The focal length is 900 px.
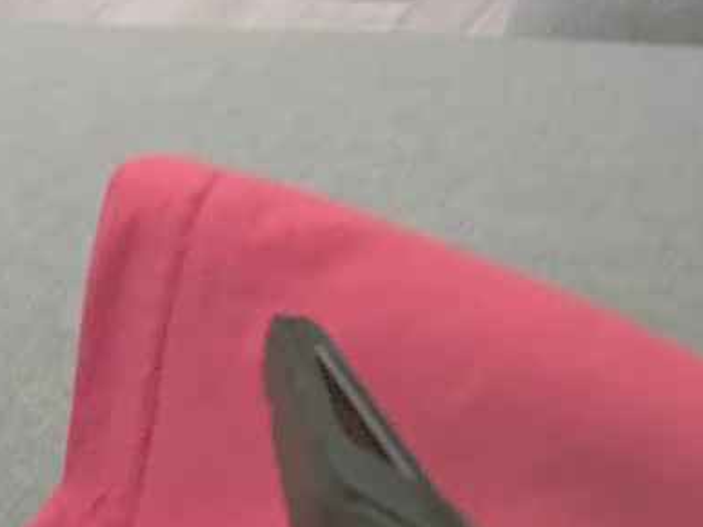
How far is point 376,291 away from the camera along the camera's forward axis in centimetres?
14.3

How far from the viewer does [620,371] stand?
135mm

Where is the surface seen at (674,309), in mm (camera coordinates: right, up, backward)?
(66, -10, -219)

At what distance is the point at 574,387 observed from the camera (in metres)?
0.133

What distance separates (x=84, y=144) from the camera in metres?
0.311

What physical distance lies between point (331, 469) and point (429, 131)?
21.9cm

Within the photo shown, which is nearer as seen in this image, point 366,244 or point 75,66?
point 366,244

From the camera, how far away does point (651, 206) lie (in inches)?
9.86

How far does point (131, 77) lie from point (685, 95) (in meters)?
0.191

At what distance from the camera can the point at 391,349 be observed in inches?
5.51

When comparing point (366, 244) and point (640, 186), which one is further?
point (640, 186)

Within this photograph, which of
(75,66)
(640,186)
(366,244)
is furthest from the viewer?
(75,66)

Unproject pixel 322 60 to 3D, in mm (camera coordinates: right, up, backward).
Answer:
(-11, 76, -350)

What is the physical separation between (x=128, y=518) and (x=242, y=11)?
3.875 ft

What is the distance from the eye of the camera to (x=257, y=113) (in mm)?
316

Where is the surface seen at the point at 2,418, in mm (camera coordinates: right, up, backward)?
(-83, -38, -205)

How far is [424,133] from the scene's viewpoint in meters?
0.292

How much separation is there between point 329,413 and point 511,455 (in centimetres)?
4.8

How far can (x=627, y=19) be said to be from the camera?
0.467 meters

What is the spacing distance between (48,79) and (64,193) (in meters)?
0.106

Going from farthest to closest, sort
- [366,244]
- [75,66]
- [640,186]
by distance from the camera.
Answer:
[75,66], [640,186], [366,244]

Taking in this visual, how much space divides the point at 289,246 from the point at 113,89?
0.743ft
